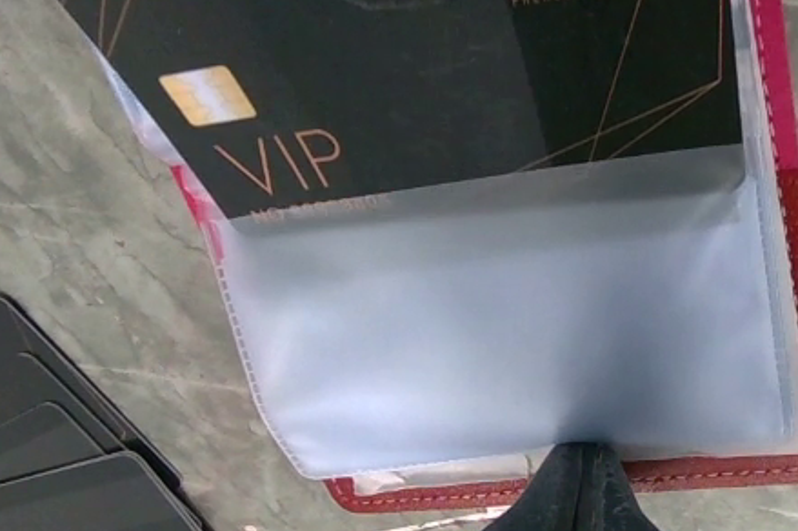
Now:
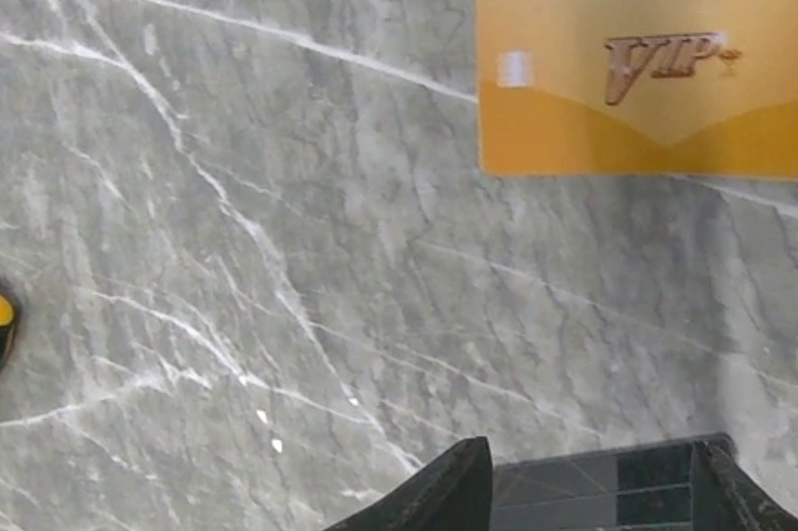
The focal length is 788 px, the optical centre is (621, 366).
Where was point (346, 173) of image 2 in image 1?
out of view
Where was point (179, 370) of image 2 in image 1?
out of view
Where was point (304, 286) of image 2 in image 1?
out of view
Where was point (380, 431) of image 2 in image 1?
out of view
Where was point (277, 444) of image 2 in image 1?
out of view
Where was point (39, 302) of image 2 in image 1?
out of view
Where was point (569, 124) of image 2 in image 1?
out of view
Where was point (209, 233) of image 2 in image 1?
out of view
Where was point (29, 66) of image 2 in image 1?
out of view
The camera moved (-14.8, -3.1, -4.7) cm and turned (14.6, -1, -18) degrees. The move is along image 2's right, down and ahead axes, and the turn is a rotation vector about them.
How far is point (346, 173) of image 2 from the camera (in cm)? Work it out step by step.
In image 1: out of view, so can't triangulate
Depth by eye ~ 23.0 cm
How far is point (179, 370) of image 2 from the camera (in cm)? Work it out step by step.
In image 1: out of view, so can't triangulate
Depth by eye ~ 26.4 cm
